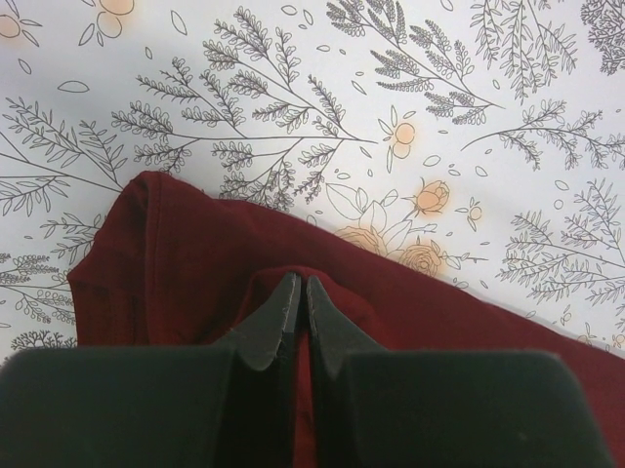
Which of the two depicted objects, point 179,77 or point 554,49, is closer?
point 179,77

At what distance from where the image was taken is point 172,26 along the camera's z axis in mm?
157

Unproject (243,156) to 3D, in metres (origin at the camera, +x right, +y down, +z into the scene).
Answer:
(-0.028, -0.038, 0.178)

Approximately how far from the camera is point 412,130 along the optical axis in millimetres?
191

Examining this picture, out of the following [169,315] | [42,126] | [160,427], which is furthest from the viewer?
[169,315]

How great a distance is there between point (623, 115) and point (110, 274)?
28.6 cm

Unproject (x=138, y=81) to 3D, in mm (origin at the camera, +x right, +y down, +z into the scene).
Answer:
(-70, -66, 160)

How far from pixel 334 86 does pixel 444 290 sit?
0.13 m

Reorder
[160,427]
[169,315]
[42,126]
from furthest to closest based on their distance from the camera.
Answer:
[169,315], [42,126], [160,427]

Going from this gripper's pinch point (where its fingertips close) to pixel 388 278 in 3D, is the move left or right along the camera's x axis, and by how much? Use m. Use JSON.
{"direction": "right", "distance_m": 0.047}

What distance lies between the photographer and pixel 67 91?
156mm

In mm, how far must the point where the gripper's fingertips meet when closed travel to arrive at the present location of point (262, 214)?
49

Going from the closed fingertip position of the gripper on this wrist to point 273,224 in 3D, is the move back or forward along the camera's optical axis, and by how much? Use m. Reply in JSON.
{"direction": "forward", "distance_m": 0.037}

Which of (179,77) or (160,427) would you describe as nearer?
(160,427)

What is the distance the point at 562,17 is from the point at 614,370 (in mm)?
236

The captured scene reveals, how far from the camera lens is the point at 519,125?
0.20 m

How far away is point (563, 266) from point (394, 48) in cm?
17.3

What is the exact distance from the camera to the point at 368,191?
0.645ft

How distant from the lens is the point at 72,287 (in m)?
0.17

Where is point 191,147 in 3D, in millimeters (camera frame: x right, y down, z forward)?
(-51, -41, 173)

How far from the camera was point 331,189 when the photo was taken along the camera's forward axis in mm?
192

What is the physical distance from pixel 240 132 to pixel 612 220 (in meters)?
0.23

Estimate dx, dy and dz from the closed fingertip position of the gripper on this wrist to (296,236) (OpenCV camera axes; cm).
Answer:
(-0.3, -1.9, 4.1)

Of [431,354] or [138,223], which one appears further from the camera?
[138,223]

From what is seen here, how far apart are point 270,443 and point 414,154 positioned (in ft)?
0.55

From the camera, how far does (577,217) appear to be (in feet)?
0.75

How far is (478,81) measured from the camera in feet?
0.63
